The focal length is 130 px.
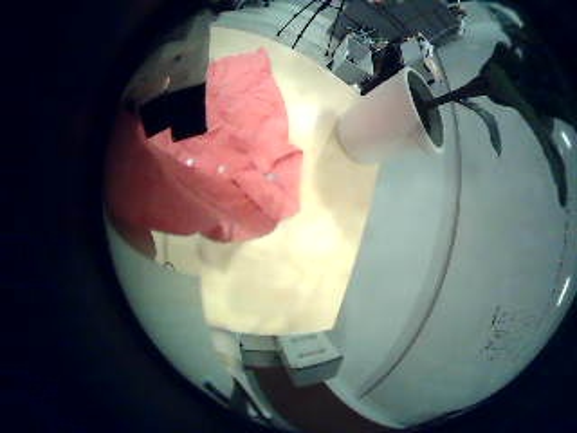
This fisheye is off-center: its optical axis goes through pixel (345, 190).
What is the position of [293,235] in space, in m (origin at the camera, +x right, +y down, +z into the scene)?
(-0.116, 0.098, 0.276)

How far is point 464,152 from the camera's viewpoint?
57.5cm

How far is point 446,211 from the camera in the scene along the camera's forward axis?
581 millimetres

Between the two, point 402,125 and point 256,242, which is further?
point 256,242

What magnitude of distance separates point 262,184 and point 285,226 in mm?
114

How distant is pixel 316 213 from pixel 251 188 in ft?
0.523

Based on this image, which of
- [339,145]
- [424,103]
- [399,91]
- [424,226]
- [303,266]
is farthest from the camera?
[424,226]

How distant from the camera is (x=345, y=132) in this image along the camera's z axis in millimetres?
307

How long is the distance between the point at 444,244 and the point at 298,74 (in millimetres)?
866

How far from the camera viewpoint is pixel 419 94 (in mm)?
260

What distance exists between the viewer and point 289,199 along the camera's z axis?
0.736ft

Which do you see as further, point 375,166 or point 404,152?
point 375,166

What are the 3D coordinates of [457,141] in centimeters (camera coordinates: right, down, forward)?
(65.5, -28.9, 62.6)

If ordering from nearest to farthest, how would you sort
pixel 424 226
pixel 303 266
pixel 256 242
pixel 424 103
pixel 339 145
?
pixel 424 103, pixel 256 242, pixel 303 266, pixel 339 145, pixel 424 226

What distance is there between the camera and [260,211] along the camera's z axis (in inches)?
7.03

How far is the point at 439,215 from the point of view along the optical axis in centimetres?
60.7

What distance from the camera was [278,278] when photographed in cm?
25.0

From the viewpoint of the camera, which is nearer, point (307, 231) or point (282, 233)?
point (282, 233)

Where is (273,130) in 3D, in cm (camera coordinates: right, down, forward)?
(-13.7, -11.2, 22.1)

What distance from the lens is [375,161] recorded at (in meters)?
0.330

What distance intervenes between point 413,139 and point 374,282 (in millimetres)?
871

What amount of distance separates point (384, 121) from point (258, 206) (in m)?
0.249

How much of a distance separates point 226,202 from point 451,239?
79.7 cm
